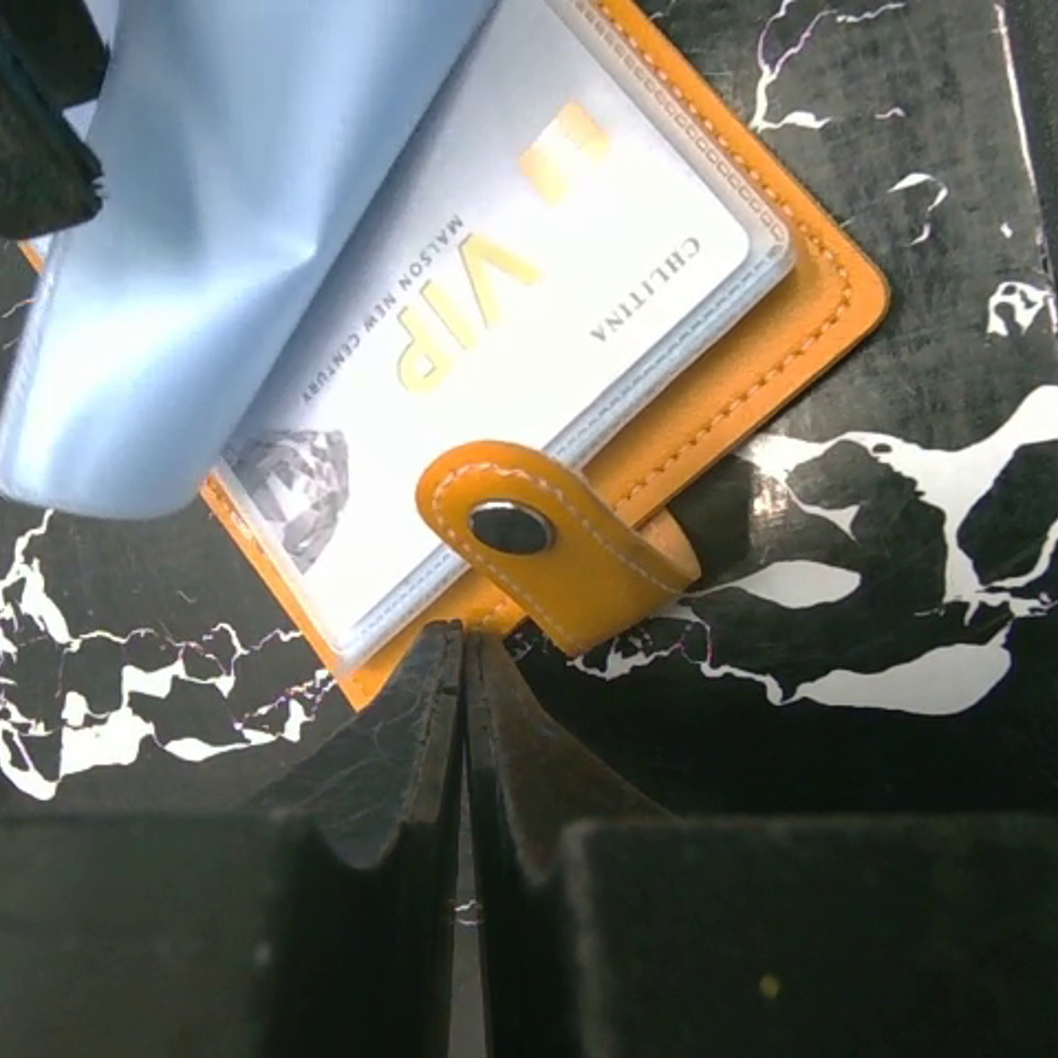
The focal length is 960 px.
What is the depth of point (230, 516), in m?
0.166
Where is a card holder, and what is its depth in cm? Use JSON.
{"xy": [600, 567], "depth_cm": 12.0}
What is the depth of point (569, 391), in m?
0.126
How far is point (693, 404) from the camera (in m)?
0.127
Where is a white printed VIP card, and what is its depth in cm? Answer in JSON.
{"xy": [567, 247], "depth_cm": 12.4}
